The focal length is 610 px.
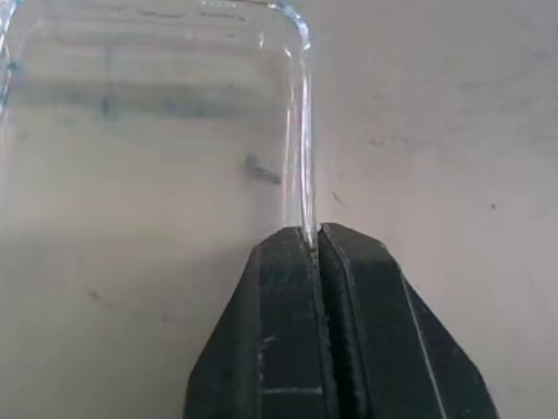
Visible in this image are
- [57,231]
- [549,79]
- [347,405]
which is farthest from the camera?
[549,79]

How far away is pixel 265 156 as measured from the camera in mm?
125

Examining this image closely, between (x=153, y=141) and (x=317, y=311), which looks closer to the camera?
(x=317, y=311)

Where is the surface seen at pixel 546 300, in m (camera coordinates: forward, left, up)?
(0.115, -0.050, -0.017)

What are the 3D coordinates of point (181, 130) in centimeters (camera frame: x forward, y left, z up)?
(12.6, 2.0, 1.6)

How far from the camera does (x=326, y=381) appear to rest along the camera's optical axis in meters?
0.062

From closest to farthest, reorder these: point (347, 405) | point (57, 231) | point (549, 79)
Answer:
1. point (347, 405)
2. point (57, 231)
3. point (549, 79)

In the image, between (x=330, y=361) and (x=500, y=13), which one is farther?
(x=500, y=13)

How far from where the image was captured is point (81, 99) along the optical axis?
0.128 m

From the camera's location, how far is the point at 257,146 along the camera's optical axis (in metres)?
0.126

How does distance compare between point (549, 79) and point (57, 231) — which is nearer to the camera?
point (57, 231)

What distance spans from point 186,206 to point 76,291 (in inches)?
1.02

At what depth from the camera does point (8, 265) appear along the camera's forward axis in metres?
0.109

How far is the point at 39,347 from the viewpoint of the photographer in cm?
10.2

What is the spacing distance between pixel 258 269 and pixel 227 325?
0.42 inches

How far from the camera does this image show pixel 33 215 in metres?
0.114

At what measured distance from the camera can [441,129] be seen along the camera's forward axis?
13.2 centimetres

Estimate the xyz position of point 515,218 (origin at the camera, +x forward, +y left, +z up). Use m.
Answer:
(0.123, -0.047, -0.002)

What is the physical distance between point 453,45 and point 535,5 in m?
0.027

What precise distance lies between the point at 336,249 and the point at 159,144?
0.056m

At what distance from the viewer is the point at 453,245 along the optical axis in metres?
0.119
